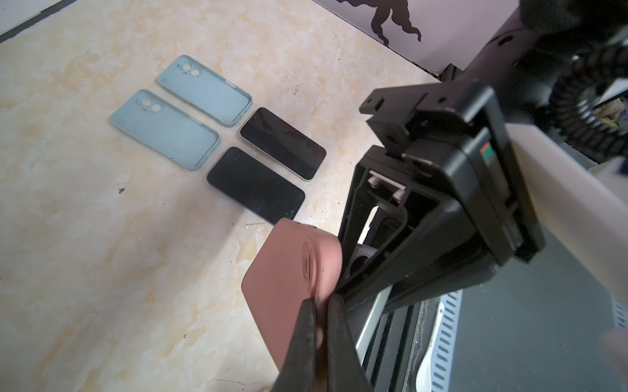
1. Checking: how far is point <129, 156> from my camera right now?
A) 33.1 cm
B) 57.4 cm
A) 33.1 cm
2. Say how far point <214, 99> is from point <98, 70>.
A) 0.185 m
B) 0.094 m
A) 0.185 m
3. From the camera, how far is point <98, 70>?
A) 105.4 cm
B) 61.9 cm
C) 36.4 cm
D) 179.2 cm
C) 36.4 cm
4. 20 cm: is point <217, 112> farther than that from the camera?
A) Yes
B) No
A) Yes
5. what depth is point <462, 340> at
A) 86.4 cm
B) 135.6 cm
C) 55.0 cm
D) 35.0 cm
D) 35.0 cm
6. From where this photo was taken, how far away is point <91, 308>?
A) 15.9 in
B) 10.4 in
B) 10.4 in
